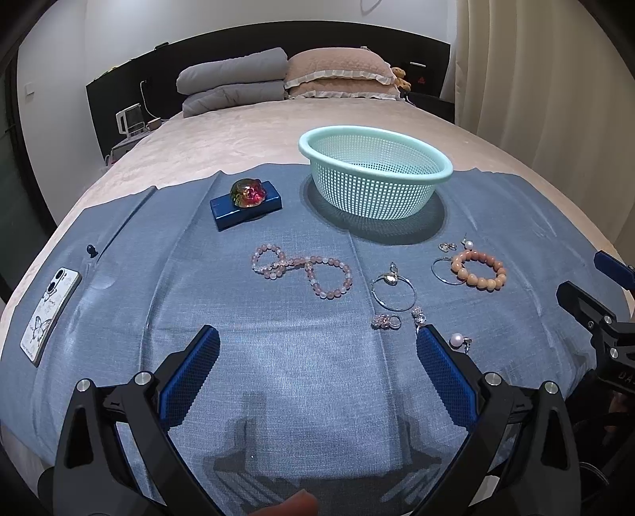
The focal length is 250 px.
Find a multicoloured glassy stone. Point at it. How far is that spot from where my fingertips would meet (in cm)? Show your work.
Where the fingertips would meet: at (316, 322), depth ≈ 13.1 cm
Multicoloured glassy stone: at (248, 192), depth ≈ 28.6 cm
Ahead = object depth − fingertip depth = 28.6 − 13.1 = 15.5 cm
Right of the fingertips ≈ -8.4 cm
Down from the fingertips ≈ -11.6 cm
Straight-line distance = √(ahead² + right² + down²) = √(15.5² + (-8.4)² + (-11.6)²) = 21.1 cm
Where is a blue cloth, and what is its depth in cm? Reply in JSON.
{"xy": [329, 405], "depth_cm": 15.1}
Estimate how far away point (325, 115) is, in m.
0.76
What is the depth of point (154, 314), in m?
0.19
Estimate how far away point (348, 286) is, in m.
0.23
